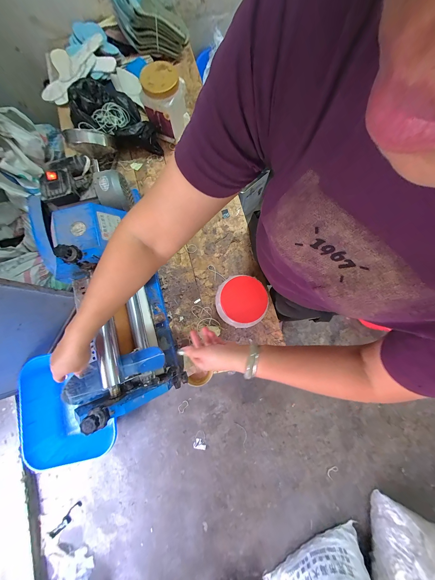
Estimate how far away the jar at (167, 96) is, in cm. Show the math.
Opposite edges: (158, 60), (170, 141)
Real size ≈ 28.2 cm
Size in pixels = √((170 - 158)² + (141 - 60)²) = 82 px
Focal length ≈ 200 px
Depth = focal length × real size / size in pixels = 200 × 28.2 / 82 = 68.8 cm
